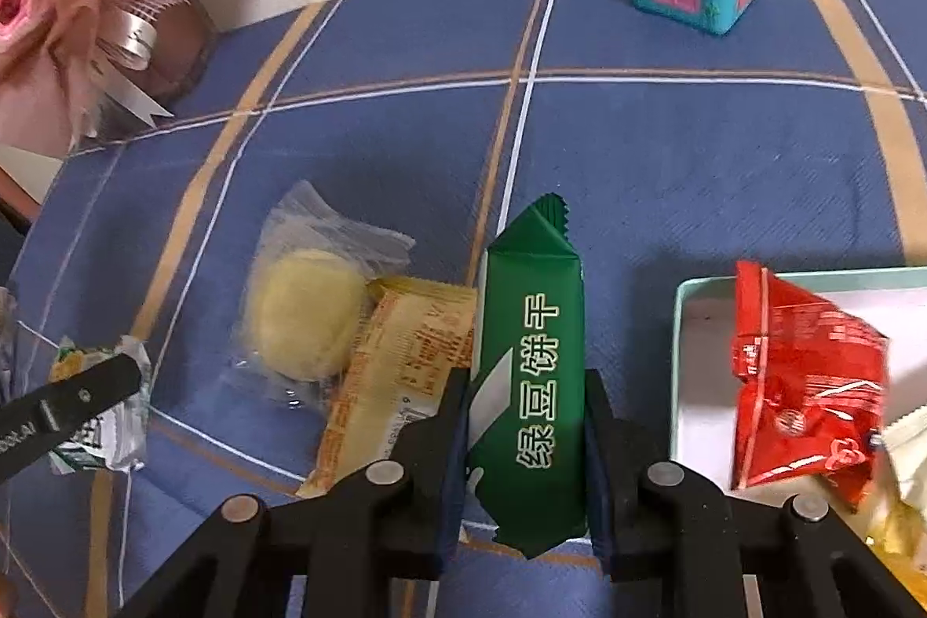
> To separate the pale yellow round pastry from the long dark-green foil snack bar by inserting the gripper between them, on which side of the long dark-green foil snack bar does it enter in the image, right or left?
left
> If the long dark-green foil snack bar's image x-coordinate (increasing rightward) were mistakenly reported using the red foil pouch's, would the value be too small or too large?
too large
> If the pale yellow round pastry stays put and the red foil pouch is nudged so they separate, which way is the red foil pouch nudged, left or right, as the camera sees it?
right
